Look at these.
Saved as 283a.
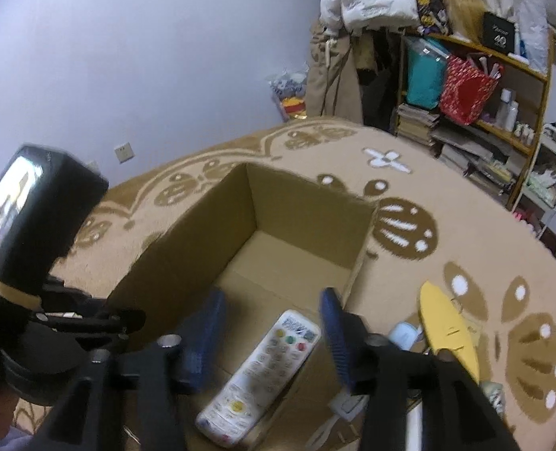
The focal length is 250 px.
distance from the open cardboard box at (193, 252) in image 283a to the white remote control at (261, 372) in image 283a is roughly 5.1 inches
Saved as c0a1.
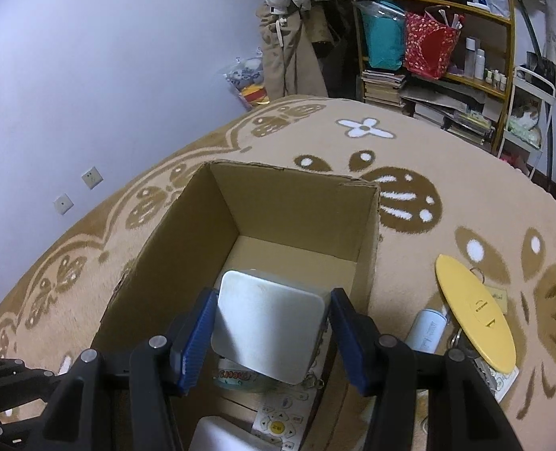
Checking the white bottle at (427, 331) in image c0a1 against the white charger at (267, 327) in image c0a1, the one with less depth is the white charger.
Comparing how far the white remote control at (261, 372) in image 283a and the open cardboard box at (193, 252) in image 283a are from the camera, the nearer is the white remote control.
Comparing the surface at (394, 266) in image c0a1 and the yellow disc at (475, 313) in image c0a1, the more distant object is the surface at (394, 266) in image c0a1.
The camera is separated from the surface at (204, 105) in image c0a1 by 44.4 inches.
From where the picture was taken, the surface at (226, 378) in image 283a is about 7.9 inches away.
